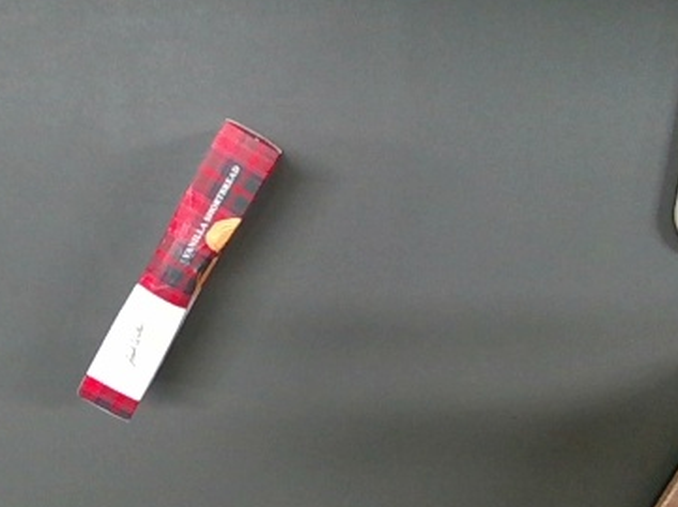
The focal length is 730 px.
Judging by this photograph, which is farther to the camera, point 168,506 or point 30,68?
point 168,506

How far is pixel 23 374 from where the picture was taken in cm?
54.0

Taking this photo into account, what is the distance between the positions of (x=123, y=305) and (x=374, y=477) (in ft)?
0.812

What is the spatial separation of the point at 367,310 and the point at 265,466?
0.498ft

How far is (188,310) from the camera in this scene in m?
0.523

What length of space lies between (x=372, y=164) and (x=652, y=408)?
0.990 feet

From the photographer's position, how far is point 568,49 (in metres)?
0.552

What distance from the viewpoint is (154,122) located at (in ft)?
1.716

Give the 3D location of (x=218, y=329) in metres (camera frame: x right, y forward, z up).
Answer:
(-0.094, 0.555, -0.059)

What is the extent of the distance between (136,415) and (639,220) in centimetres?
42.3

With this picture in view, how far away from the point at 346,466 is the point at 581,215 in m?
0.266

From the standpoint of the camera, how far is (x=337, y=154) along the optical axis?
1.779 feet

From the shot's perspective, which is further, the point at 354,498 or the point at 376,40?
the point at 354,498

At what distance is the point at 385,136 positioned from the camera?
0.545m

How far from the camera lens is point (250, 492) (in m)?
0.579

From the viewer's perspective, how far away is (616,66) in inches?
21.97

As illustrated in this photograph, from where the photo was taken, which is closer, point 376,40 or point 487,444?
point 376,40

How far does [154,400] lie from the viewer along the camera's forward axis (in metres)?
0.576

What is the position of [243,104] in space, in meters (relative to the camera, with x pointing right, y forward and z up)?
(-0.070, 0.528, 0.106)

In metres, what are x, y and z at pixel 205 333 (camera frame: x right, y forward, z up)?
(-0.104, 0.554, -0.062)

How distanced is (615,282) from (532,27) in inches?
7.90
